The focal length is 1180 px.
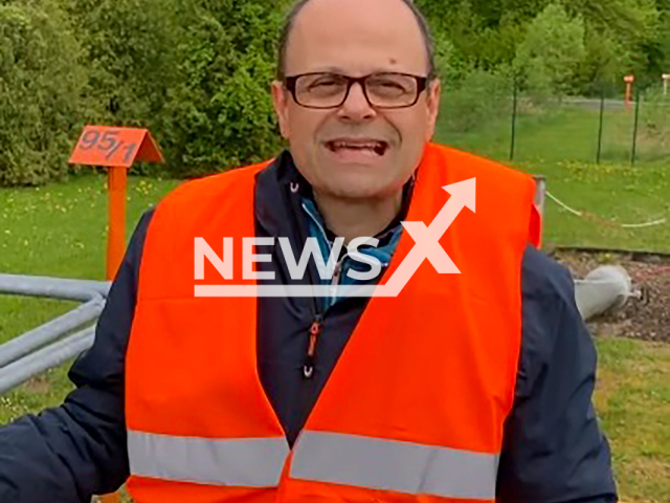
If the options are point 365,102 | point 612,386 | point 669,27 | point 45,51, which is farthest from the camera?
point 669,27

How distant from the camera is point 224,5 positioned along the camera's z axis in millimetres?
16609

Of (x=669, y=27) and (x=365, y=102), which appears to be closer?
(x=365, y=102)

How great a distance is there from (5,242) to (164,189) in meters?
4.51

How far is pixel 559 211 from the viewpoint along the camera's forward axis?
13.4 metres

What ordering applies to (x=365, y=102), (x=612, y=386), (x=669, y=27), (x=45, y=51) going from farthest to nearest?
(x=669, y=27)
(x=45, y=51)
(x=612, y=386)
(x=365, y=102)

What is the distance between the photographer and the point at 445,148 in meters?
1.89

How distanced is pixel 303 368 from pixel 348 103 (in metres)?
0.39

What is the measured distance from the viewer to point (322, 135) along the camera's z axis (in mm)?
1697

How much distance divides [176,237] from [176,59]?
15743mm

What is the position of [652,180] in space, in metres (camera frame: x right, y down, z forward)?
(4.60, -1.02, 17.02)

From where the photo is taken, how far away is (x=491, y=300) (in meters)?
1.71

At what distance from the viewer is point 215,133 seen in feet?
55.4

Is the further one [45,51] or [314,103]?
[45,51]

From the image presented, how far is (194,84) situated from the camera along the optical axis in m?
16.8

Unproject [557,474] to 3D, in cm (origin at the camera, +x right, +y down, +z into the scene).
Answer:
(32, 32, 168)

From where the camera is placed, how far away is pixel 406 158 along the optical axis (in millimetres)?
1715

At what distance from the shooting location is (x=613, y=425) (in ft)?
19.2

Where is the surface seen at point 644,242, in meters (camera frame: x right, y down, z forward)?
(2.97, -0.09, 11.27)

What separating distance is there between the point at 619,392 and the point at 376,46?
16.4ft

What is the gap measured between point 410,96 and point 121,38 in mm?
16535

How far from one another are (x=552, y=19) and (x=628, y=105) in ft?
11.0

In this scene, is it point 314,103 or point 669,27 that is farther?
point 669,27
